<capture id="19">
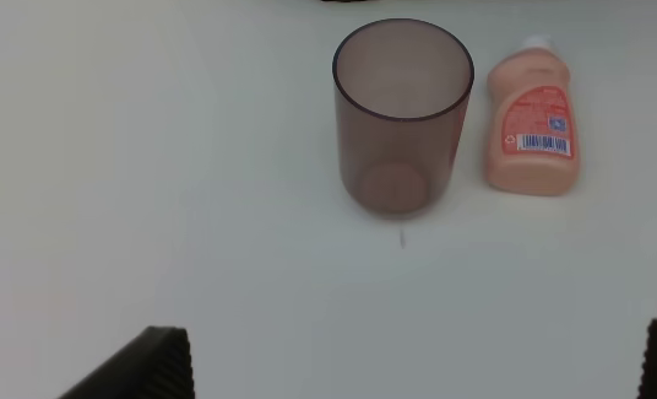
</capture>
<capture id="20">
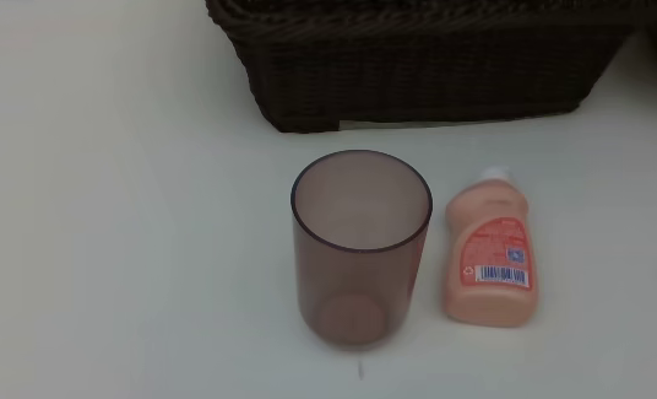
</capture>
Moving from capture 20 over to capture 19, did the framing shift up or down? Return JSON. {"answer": "down"}
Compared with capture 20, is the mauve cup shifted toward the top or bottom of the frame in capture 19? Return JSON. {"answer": "top"}
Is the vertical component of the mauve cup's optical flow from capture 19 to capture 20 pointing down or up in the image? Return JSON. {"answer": "down"}
